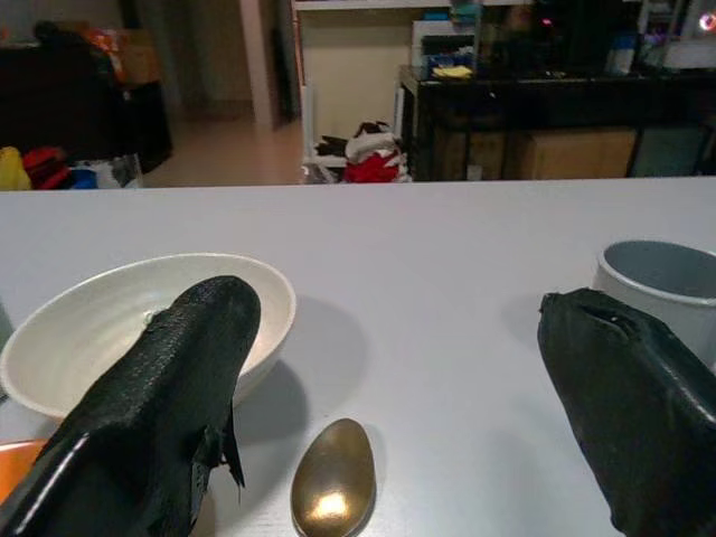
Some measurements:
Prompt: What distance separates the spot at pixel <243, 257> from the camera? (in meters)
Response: Approx. 0.339 meters.

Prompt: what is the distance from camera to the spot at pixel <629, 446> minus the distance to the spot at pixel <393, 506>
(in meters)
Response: Approx. -0.168 meters.

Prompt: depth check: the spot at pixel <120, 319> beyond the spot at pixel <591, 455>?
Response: Yes.

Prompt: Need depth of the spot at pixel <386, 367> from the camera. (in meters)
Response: Approx. 0.331 meters.

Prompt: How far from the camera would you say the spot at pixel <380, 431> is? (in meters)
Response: Approx. 0.280 meters.

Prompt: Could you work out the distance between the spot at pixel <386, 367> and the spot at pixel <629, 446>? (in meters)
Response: Approx. 0.264 meters.

